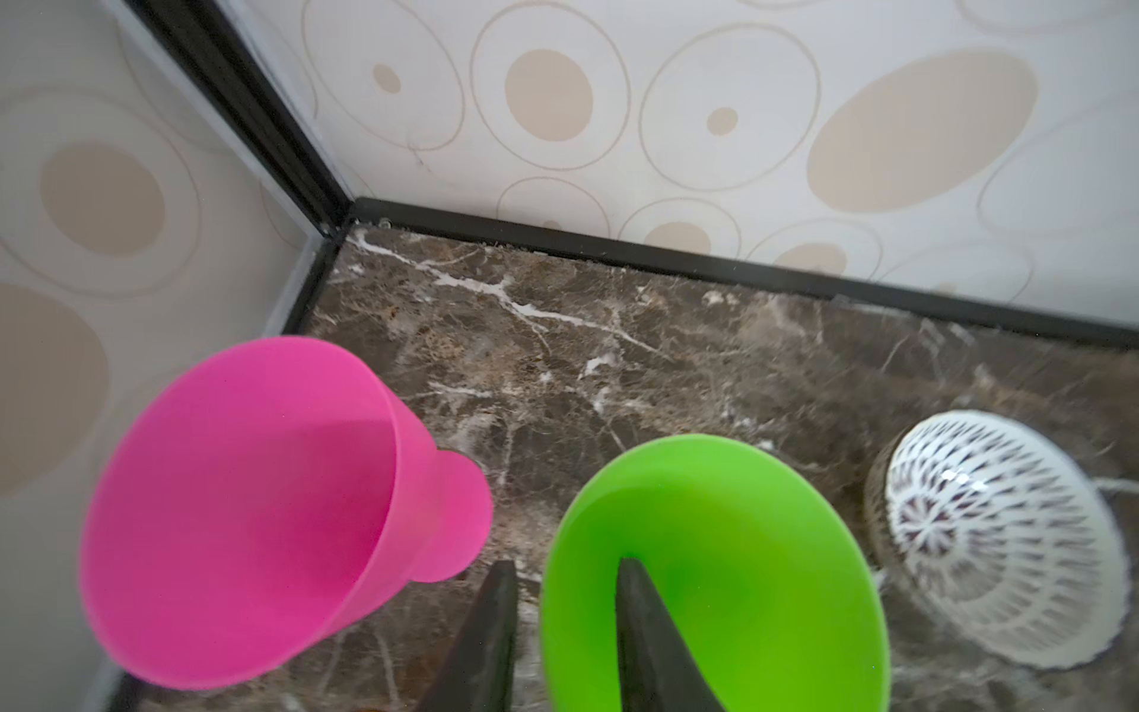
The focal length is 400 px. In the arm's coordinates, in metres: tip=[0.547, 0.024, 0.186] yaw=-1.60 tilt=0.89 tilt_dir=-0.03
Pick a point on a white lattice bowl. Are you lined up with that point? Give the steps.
White lattice bowl: pixel (998, 536)
Where the gripper would land if lowered straight down: (565, 559)
Offset right in the image ≈ 0.253 m
Offset up in the image ≈ 0.010 m
Image right, in the arm's axes = (cos(yaw), sin(yaw)) = (cos(-1.60), sin(-1.60)) = (-0.029, -1.000)
Image up, in the arm's axes = (-sin(yaw), cos(yaw)) = (1.000, -0.029)
Move = offset right · image right + offset up · image up = 0.253 · (-0.029, -1.000) + 0.010 · (1.000, -0.029) = (0.003, -0.253) m
New position = tip + move = (0.547, 0.024) + (0.003, -0.253) = (0.550, -0.229) m
Distance to move = √(0.003² + (-0.253)²) = 0.253 m
Lined up (within 0.02 m)? 0.253 ≥ 0.02, so no
